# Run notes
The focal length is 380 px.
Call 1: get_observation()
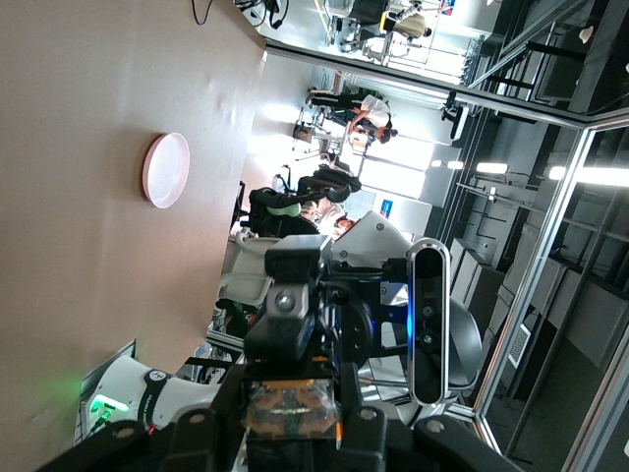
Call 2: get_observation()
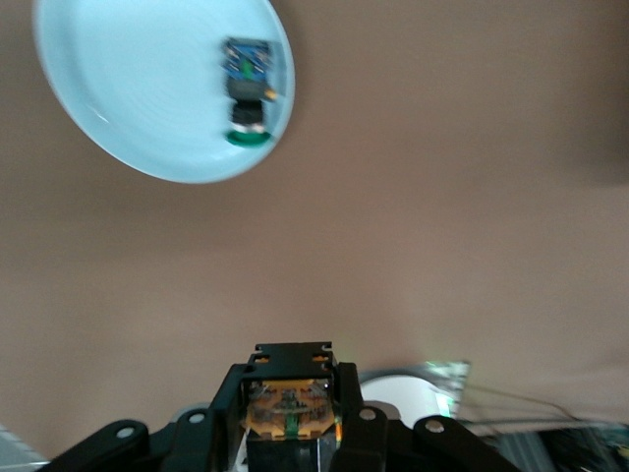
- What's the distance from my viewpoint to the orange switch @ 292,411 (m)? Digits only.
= 0.131
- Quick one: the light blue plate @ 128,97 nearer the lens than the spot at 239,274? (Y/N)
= Y
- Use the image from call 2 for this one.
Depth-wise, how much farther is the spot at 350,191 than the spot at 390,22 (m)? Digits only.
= 0.092
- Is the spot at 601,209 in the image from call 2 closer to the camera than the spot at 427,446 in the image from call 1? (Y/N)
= N
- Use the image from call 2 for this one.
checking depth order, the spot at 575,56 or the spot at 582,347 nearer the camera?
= spot at 575,56
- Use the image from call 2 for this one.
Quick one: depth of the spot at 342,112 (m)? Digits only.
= 0.335
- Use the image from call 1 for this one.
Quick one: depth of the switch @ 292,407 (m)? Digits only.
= 0.130
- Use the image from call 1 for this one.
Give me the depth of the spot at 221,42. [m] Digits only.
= 1.055
